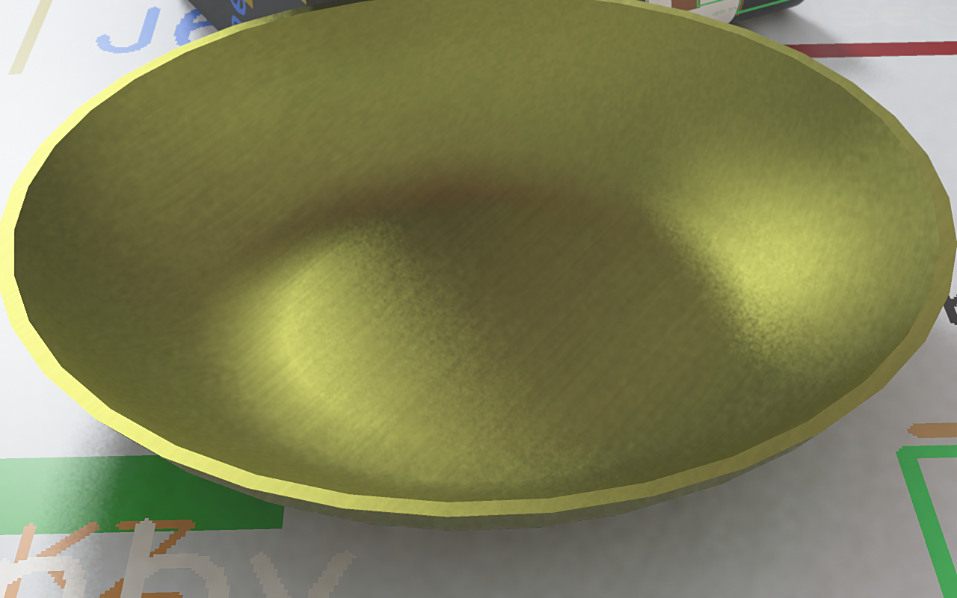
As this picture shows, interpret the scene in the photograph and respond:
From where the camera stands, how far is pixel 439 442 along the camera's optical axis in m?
0.296

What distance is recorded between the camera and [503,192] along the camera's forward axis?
0.361m

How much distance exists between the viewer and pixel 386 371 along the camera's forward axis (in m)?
0.312

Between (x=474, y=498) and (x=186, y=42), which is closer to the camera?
(x=474, y=498)

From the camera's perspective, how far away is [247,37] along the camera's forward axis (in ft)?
1.190

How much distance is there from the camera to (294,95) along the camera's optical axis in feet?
1.199

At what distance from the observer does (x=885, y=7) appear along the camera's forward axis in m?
0.439

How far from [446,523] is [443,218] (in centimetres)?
12.1

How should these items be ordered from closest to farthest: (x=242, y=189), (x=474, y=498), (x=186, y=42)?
(x=474, y=498) < (x=242, y=189) < (x=186, y=42)

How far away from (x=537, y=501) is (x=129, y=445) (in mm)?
94

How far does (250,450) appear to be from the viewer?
28.5 cm

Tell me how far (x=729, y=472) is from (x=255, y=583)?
8.1cm

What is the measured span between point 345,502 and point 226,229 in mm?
115

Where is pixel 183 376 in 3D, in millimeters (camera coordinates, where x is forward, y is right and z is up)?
(303, -53, -14)

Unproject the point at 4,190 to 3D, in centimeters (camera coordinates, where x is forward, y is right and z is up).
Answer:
(37.2, -10.5, 2.4)

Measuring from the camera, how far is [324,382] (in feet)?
1.015

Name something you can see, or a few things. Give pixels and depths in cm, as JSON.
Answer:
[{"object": "bowl", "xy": [475, 257], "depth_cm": 34.2}]

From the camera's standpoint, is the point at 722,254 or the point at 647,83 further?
the point at 647,83
